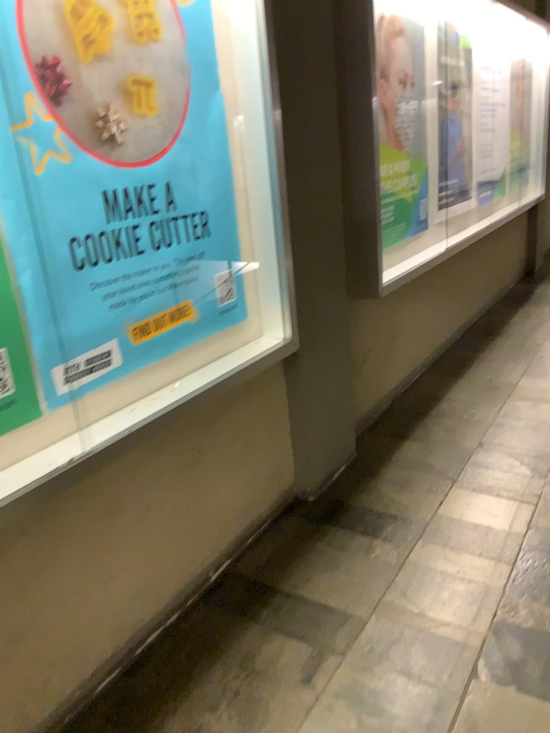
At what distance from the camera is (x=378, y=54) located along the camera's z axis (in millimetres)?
2619

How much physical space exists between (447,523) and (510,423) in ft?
3.02

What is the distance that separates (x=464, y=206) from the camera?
411 cm

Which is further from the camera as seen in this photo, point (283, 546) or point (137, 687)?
point (283, 546)

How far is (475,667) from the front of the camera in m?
1.70

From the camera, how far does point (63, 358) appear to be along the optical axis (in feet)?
4.88

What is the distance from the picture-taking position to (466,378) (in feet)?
12.2

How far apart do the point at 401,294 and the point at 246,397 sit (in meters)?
1.54

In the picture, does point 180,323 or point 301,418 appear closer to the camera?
point 180,323

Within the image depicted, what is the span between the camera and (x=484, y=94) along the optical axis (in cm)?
416

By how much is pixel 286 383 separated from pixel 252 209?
2.41ft

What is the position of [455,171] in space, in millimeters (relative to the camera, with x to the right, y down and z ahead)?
(1179, -1211, 3938)

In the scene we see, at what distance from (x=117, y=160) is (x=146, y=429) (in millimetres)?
765

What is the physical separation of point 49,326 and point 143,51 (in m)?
0.77

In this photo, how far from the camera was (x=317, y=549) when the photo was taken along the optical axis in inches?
89.2

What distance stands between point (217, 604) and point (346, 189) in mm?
1693

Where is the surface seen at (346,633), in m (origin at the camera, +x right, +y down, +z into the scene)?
(0.22, 0.84, 1.86)

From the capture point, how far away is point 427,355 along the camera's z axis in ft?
13.1

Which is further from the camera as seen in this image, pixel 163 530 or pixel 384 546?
pixel 384 546

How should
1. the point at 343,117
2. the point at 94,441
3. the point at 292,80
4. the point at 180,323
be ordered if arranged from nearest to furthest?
the point at 94,441
the point at 180,323
the point at 292,80
the point at 343,117

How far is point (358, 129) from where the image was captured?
248cm

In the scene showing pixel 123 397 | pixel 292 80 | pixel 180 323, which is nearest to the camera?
pixel 123 397

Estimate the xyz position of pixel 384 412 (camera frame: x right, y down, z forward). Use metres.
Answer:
(0.61, 0.30, 3.35)
